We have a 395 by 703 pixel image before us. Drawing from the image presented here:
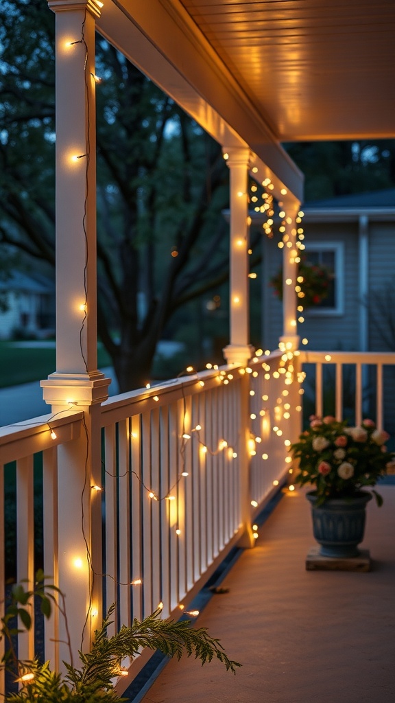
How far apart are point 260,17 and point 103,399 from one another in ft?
6.34

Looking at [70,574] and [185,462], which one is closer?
[70,574]

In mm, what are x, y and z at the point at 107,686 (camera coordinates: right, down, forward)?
(-230, 852, 2102)

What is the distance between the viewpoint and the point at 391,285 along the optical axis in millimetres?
11805

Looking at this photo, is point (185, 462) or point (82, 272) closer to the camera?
point (82, 272)

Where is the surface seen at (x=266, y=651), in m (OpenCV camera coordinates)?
(0.28, 1.22, 3.35)

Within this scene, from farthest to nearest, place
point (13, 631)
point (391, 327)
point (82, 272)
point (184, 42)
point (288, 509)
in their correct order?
1. point (391, 327)
2. point (288, 509)
3. point (184, 42)
4. point (82, 272)
5. point (13, 631)

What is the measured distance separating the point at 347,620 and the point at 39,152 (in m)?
7.29

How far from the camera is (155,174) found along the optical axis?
972 centimetres

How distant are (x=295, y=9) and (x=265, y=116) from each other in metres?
1.98

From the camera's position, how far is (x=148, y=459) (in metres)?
3.14

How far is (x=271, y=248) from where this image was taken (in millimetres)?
12023

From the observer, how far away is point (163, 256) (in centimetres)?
2888

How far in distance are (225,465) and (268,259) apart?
7815 millimetres

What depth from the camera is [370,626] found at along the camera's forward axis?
3637 mm

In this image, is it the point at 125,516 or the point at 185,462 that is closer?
the point at 125,516

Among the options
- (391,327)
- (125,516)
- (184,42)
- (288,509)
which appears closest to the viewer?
(125,516)

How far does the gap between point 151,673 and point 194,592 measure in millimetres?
470

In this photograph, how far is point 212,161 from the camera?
10633 millimetres

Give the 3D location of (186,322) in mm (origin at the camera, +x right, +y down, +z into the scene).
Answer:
(-379, -977, 27641)

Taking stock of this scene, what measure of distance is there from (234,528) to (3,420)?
5.66 metres

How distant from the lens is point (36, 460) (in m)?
7.89

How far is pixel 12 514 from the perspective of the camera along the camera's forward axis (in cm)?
564
